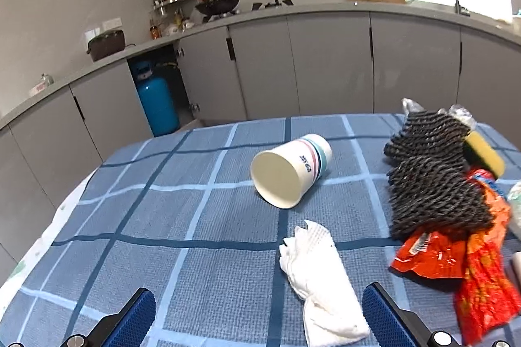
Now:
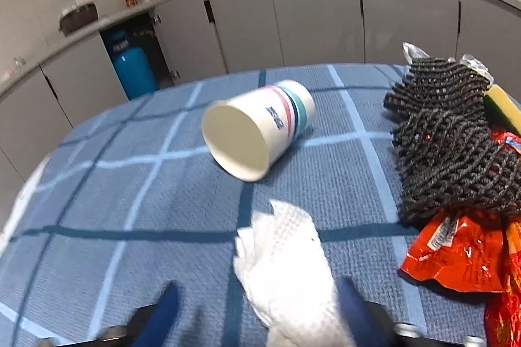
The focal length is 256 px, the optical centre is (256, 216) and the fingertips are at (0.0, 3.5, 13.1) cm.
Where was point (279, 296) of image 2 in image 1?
[311, 279]
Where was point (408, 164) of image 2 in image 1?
[398, 197]
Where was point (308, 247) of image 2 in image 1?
[328, 250]
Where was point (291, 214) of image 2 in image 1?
[318, 229]
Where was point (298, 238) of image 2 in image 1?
[322, 245]
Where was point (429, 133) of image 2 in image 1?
[414, 174]
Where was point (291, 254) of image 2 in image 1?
[318, 254]
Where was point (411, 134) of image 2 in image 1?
[401, 176]
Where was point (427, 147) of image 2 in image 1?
[411, 185]
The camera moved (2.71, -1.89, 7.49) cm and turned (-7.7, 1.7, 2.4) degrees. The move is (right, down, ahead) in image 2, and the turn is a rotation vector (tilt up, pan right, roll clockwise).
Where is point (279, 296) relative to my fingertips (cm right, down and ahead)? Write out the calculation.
Match in image 1: (311, 279)
Lens distortion: small
With the camera's turn undone = (311, 279) rotated by (7.7, -1.7, -2.4) degrees = (304, 241)
Shift in y = 241 - 296 = -55 px
Pixels from centre = 241 - 216 = 25 px
Depth = (focal length · move down - pixels from centre · move ahead) / shift = (256 · (-1.89) - 25 · 7.49) / (-55) = (-483.84 - 187.25) / (-55) = -671.09 / (-55) = 12.2 cm
Right of the camera ≈ 1.1 cm
Down from the camera ≈ 4.0 cm
Offset = (right, down, depth) - fingertips = (1.1, 4.0, 12.2) - (0.0, 3.5, 13.1) = (1.1, 0.5, -0.9) cm
Between the fingers? yes
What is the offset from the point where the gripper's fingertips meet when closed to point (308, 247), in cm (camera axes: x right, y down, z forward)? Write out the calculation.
Match in image 1: (328, 250)
Lens distortion: too large to triangulate
Depth by eye ≈ 14.8 cm
Right of the camera = (x - centre x) · depth / focal length = (308 - 256) · 14.8 / 256 = 3.0 cm
Down from the camera = (y - centre y) · depth / focal length = (247 - 216) · 14.8 / 256 = 1.8 cm
Offset = (right, down, depth) - fingertips = (3.0, 1.8, 14.8) - (0.0, 3.5, 13.1) = (3.0, -1.7, 1.7) cm
Between the fingers? no
